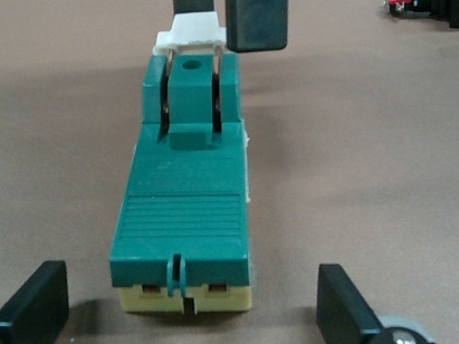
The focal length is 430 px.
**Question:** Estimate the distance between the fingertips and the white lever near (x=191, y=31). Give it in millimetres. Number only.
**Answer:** 116

